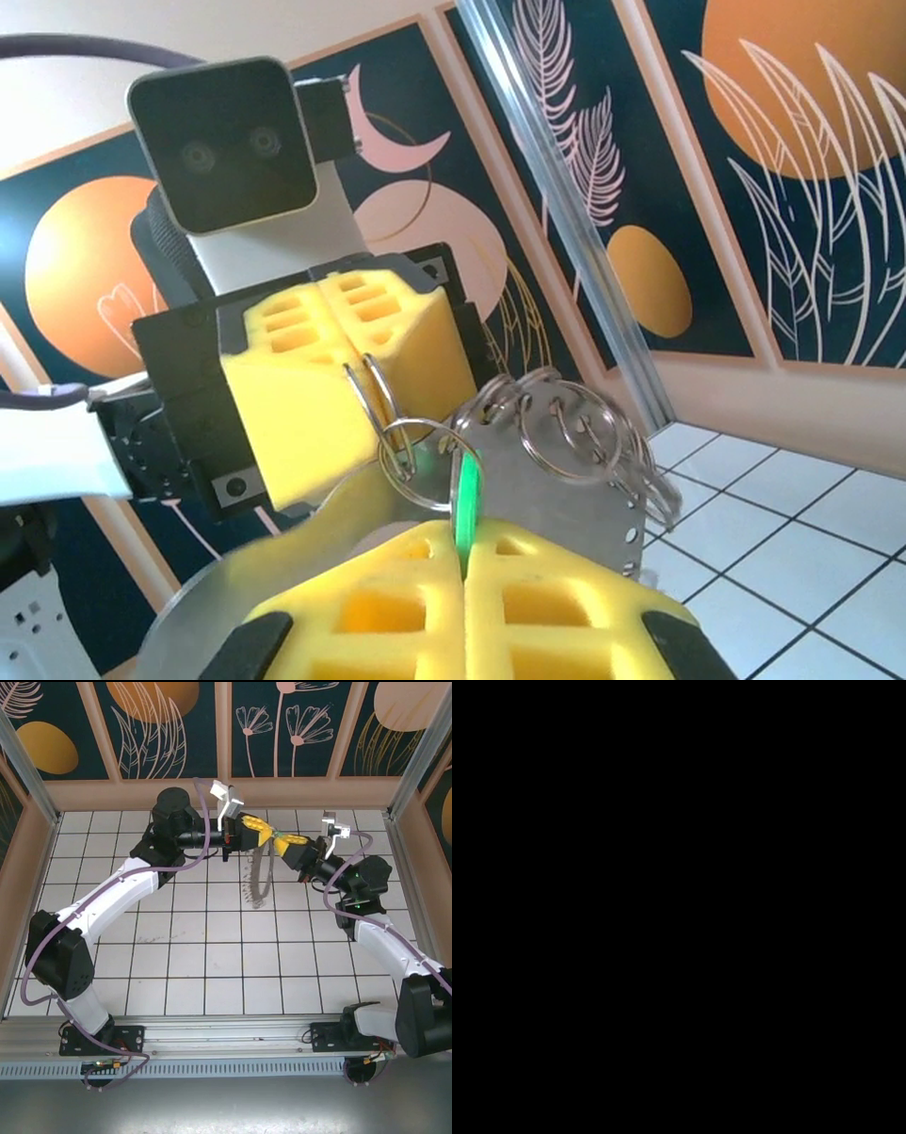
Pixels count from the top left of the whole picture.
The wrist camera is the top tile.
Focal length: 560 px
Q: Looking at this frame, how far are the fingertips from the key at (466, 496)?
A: 1.4 cm
